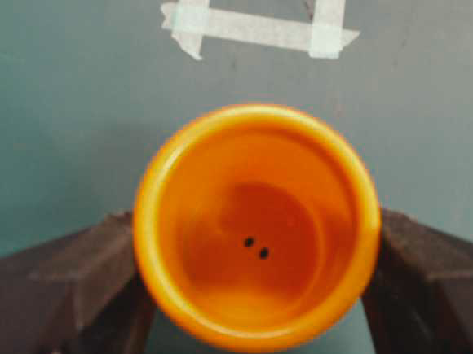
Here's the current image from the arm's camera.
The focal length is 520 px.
Verify: width of the cup > 1.3 inches? True or false?
Answer:
True.
